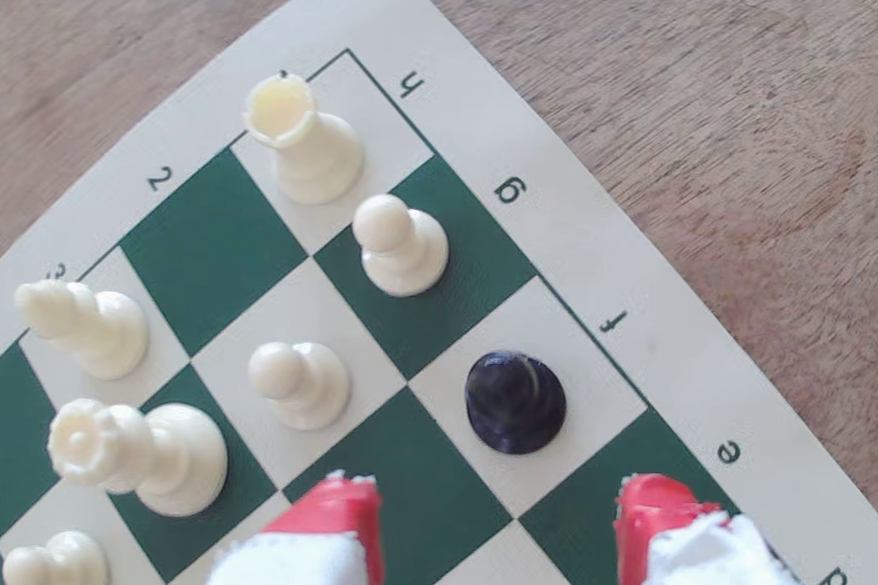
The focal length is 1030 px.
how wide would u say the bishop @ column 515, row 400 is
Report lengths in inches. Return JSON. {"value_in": 0.9}
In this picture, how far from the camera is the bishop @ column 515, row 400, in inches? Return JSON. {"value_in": 8.1}
